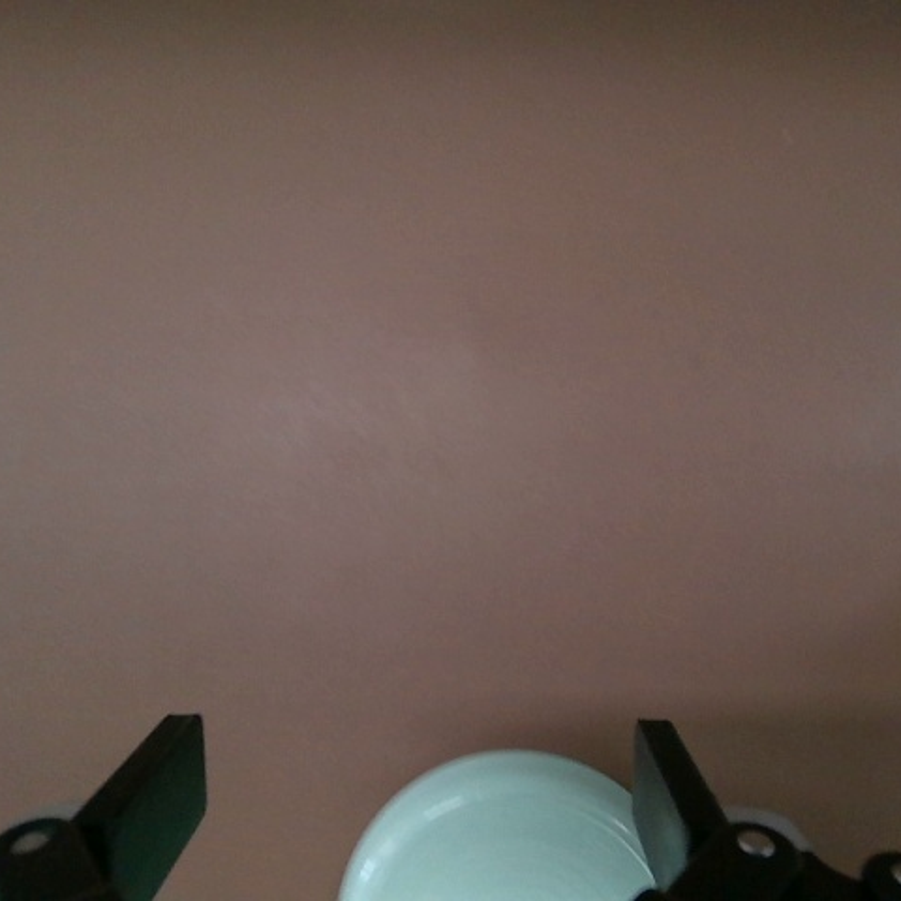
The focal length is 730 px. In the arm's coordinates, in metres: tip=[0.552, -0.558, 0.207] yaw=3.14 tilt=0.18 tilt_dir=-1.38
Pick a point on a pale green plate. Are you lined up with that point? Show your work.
Pale green plate: pixel (500, 824)
Where the gripper would land: (462, 614)
Gap right in the picture ≈ 0.017 m
Gap up in the picture ≈ -0.098 m
Picture right, in the arm's axes = (cos(yaw), sin(yaw)) = (cos(3.14), sin(3.14)) = (-1.000, 0.002)
Picture up, in the arm's axes = (-sin(yaw), cos(yaw)) = (-0.002, -1.000)
Move = gap right × picture right + gap up × picture up = 0.017 × (-1.000, 0.002) + (-0.098) × (-0.002, -1.000) = (-0.017, 0.098) m
Goal = tip + move = (0.552, -0.558) + (-0.017, 0.098) = (0.535, -0.460) m
Length of the move = √((-0.017)² + 0.098²) = 0.099 m
Lined up (within 0.02 m)? 0.099 ≥ 0.02, so no
